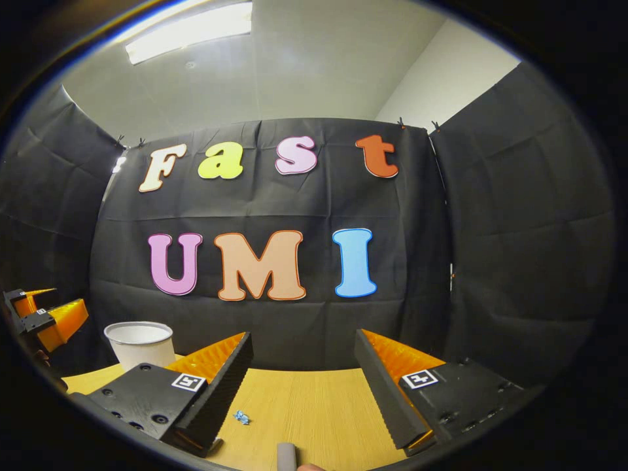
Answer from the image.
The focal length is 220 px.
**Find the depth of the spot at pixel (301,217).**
about 77.0 cm

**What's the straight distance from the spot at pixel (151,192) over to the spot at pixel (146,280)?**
about 45.5 cm

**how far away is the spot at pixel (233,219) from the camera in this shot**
about 75.0 cm

